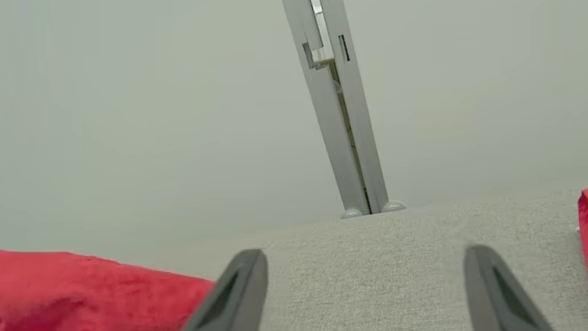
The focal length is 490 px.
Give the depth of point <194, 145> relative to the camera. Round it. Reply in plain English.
I'd estimate 33in.

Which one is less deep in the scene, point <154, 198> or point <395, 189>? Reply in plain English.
Looks like point <395, 189>.

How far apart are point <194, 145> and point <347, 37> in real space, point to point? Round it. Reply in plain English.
Straight line: 12in.

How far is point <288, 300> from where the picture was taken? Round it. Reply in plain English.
Approximately 14in.

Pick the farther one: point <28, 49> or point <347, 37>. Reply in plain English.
The farther one is point <28, 49>.

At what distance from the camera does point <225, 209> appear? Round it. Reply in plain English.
Point <225, 209> sits about 34in away.

